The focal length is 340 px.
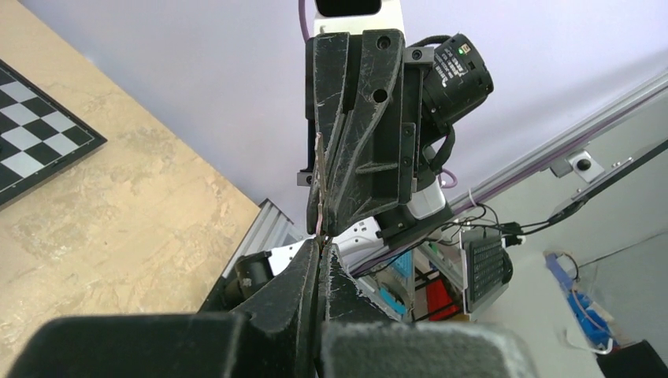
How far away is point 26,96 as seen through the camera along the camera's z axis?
0.578 meters

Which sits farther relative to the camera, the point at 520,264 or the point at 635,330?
the point at 520,264

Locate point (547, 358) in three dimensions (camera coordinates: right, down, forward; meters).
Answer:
(1.419, 1.134, 2.275)

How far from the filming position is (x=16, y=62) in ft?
2.030

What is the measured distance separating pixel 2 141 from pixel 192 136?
0.357 m

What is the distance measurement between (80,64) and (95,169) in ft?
0.901

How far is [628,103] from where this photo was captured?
601 mm

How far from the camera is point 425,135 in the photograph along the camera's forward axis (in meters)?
0.319

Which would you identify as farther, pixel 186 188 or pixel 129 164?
pixel 186 188

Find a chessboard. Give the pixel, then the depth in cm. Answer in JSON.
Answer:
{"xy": [31, 150], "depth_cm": 53.7}

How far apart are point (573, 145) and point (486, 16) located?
29.9cm

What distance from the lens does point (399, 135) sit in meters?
0.197

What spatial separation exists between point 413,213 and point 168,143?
580mm

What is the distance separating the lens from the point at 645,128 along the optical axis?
5.095ft

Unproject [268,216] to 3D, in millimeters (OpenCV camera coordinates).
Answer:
(-183, 62, 872)

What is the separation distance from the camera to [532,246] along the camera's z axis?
271.4 cm

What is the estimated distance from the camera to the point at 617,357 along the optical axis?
2.032 m

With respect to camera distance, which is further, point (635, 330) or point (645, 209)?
point (645, 209)
